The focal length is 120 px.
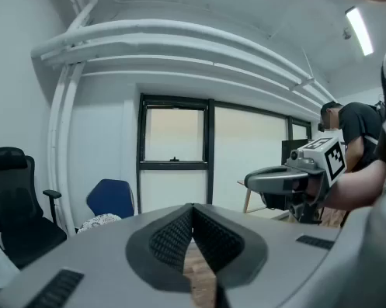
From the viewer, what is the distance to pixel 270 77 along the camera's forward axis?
3.651 ft

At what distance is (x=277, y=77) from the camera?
110.2 centimetres

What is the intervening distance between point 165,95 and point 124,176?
1.07 meters

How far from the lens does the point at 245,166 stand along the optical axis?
5.618ft

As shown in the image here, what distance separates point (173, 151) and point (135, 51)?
46.53 inches

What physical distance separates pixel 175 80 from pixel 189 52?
32.8cm

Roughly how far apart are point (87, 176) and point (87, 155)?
221mm

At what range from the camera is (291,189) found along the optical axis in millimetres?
155

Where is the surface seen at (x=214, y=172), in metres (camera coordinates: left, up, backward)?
(-0.299, -0.259, -1.597)

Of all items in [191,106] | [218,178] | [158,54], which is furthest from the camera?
[218,178]

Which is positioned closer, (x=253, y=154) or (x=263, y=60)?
(x=263, y=60)

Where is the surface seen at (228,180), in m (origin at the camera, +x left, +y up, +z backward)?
(-0.518, -0.387, -1.656)

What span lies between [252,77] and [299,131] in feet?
5.88

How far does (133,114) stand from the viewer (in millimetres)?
1080

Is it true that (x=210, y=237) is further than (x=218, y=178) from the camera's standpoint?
No

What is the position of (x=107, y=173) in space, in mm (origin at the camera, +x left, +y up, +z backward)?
(857, -208, -1022)

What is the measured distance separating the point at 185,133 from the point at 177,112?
30.4 cm

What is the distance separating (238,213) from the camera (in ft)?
0.29

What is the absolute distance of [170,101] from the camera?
1.38 m

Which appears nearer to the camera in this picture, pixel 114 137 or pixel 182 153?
pixel 114 137

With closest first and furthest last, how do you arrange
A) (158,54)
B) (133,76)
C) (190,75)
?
(158,54)
(133,76)
(190,75)

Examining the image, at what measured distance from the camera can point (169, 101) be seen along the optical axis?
4.490 feet

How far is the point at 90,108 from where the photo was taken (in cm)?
94.0
